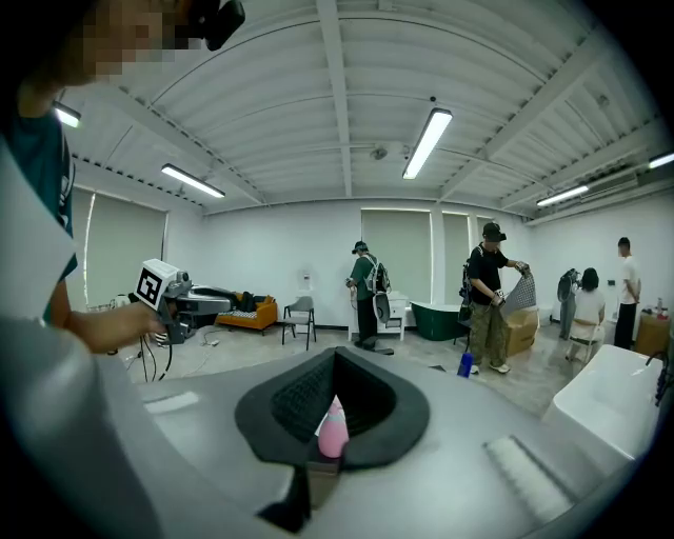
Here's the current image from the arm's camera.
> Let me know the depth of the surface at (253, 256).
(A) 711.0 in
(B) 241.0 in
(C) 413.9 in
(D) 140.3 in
(D) 140.3 in
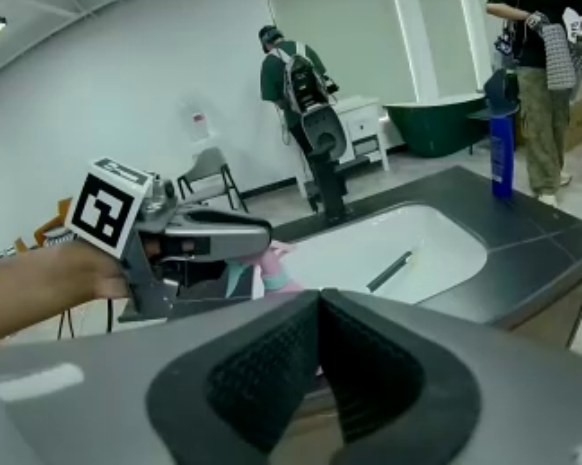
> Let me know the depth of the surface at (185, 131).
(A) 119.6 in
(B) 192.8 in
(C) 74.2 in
(A) 119.6 in
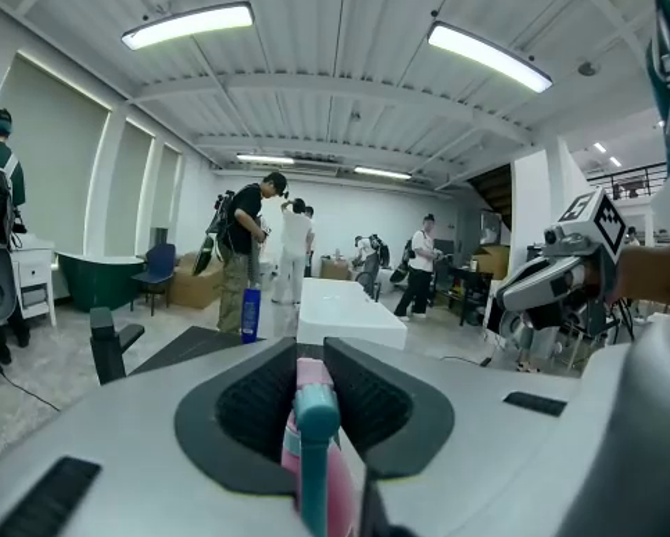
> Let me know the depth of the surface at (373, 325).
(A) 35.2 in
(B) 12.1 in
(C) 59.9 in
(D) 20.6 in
(C) 59.9 in
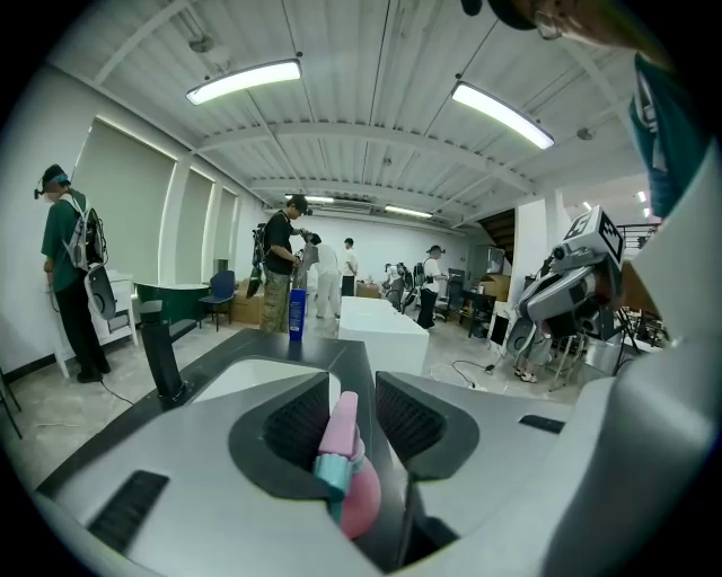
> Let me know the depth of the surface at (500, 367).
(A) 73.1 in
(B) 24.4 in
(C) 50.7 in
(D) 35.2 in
(A) 73.1 in
